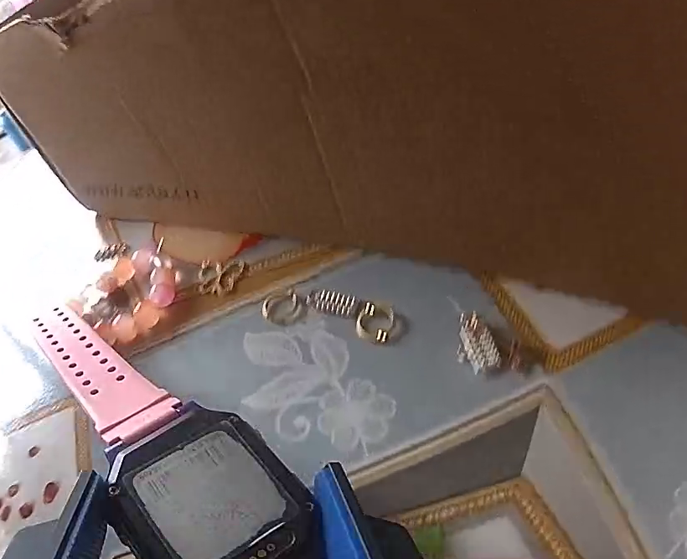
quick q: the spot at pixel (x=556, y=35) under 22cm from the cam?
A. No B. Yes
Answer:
B
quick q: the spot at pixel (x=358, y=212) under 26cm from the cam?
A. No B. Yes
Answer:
B
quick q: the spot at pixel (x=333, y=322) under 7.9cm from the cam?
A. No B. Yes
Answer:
A
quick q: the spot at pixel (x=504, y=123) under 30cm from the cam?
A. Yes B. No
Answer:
A
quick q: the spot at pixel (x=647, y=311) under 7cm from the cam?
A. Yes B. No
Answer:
B
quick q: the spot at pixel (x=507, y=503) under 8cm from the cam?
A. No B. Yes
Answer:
A
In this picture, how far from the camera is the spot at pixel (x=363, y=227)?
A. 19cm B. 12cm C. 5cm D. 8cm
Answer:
A
